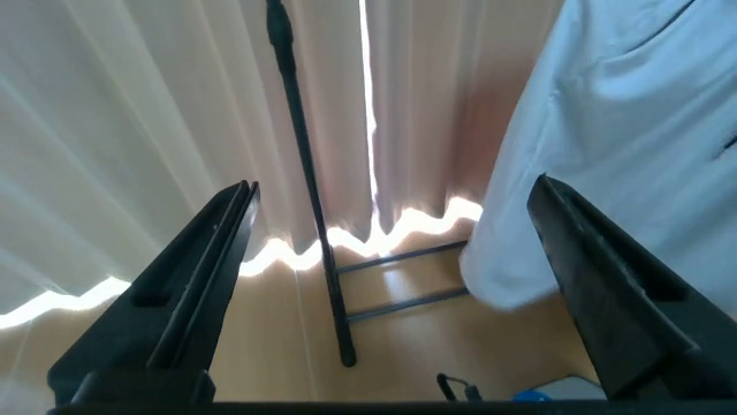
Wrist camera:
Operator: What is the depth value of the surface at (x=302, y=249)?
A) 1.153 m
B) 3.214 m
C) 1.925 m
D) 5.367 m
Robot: A
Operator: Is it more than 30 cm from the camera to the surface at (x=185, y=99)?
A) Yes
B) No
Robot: A
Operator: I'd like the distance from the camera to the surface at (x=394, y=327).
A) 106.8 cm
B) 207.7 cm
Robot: A
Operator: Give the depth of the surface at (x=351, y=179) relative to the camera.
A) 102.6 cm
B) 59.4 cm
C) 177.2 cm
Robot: A
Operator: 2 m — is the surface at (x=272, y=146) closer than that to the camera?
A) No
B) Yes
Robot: B
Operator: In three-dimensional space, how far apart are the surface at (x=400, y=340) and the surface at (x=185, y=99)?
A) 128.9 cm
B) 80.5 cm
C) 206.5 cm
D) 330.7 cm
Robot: B
